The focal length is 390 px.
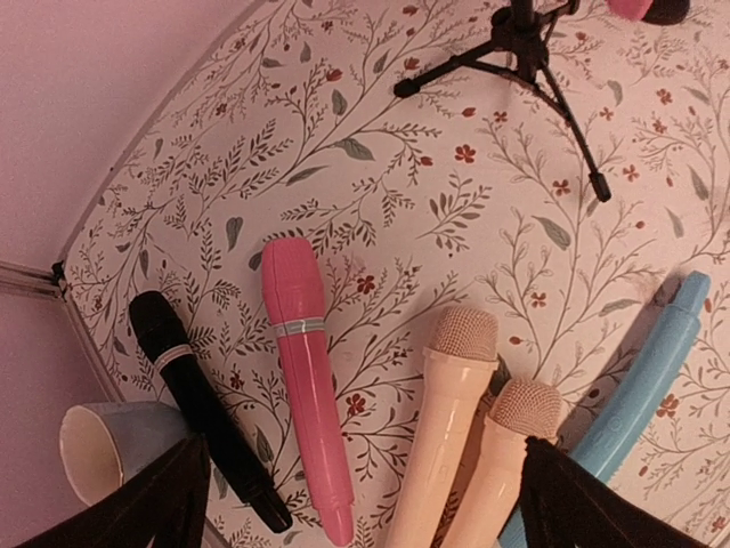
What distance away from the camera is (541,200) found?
0.266m

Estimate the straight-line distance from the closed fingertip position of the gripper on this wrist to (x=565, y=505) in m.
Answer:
0.052

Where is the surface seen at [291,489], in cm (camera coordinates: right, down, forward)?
(-5.7, 18.0, 28.0)

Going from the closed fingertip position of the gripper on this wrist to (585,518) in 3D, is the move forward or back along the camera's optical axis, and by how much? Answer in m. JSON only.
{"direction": "back", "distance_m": 0.036}

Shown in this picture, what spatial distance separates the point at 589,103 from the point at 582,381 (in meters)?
0.221

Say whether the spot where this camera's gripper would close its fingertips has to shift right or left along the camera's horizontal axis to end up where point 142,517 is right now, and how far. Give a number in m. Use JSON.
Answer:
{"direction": "left", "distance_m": 0.045}

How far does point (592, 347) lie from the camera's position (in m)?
0.238

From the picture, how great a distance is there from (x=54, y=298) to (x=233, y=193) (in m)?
0.360

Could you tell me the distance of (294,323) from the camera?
26.2 cm

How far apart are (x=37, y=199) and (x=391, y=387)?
47.6cm

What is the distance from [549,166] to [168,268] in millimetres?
355

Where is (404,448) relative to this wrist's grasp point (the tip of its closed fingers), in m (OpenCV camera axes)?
(0.031, 0.079, 0.169)

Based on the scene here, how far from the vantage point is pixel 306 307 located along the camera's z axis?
0.265 m

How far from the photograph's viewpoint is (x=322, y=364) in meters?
0.265

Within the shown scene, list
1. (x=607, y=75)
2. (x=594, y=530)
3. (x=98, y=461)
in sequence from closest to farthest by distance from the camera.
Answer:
1. (x=594, y=530)
2. (x=98, y=461)
3. (x=607, y=75)

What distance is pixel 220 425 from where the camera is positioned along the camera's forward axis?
28.0 centimetres

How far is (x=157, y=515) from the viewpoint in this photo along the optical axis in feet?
0.215

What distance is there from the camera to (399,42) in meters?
0.325

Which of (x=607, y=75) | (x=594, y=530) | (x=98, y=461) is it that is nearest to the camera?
(x=594, y=530)

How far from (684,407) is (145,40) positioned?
0.631 metres

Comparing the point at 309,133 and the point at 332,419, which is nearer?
the point at 332,419

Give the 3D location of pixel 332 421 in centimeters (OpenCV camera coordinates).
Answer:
(-2.0, 10.7, 25.9)

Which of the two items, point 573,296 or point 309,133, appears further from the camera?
point 309,133

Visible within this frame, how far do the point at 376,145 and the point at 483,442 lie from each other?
239 millimetres

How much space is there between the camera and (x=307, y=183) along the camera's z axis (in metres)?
0.323

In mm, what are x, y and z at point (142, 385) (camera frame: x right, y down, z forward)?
(-223, 118, 341)

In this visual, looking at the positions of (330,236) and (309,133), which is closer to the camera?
(330,236)
